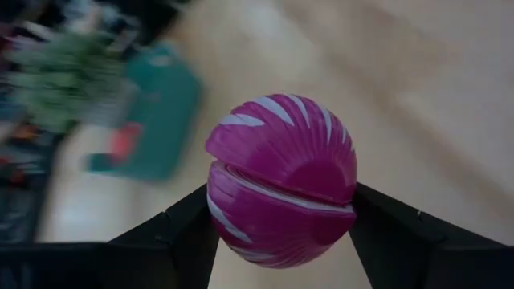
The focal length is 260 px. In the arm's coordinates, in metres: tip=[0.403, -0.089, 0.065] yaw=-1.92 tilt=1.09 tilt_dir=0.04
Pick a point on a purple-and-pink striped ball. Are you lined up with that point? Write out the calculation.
Purple-and-pink striped ball: at (280, 178)
Spot straight below the gripper: (282, 192)
Gap right in the image ≈ 0.019 m
Gap up in the image ≈ -0.013 m (measured parallel to the ground, though from here the point appears above the landing spot)
Image right, in the arm's axes = (cos(yaw), sin(yaw)) = (cos(-1.92), sin(-1.92)) = (-0.342, -0.940)
Image up, in the arm's axes = (-sin(yaw), cos(yaw)) = (0.940, -0.342)
Move = gap right × image right + gap up × image up = 0.019 × (-0.342, -0.940) + (-0.013) × (0.940, -0.342) = (-0.019, -0.013) m
New position = tip + move = (0.403, -0.089) + (-0.019, -0.013) = (0.384, -0.102) m
Distance to move = √((-0.019)² + (-0.013)²) = 0.023 m
Lined up (within 0.02 m)? 0.023 ≥ 0.02, so no
